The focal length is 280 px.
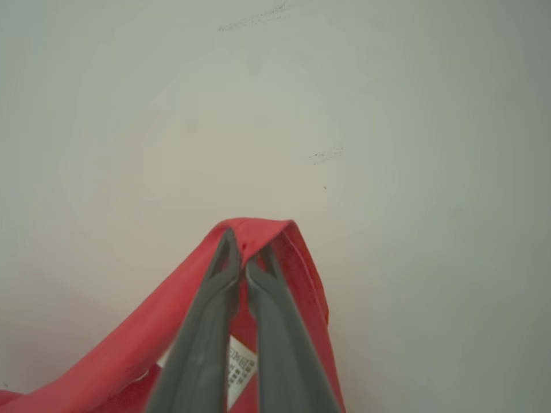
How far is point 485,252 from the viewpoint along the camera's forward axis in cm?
22.7

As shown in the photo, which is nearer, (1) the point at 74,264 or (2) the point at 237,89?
(2) the point at 237,89

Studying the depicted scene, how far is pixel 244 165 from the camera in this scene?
9.54 inches

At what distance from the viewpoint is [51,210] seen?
271mm

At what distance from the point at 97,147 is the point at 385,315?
0.30 metres

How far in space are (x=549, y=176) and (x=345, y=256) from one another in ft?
0.52

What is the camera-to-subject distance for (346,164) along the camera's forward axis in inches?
9.14

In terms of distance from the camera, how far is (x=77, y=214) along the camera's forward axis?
0.875 ft

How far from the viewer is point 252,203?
0.24m

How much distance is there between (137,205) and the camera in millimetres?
258

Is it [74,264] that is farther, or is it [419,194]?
[74,264]

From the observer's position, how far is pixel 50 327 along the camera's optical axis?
28.8 cm

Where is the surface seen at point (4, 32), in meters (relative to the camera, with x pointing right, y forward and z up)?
(-0.312, 0.302, 0.203)

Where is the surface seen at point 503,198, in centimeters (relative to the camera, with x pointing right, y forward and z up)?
(17.3, 22.1, 0.6)

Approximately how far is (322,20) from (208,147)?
0.13 meters

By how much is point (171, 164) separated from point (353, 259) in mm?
180
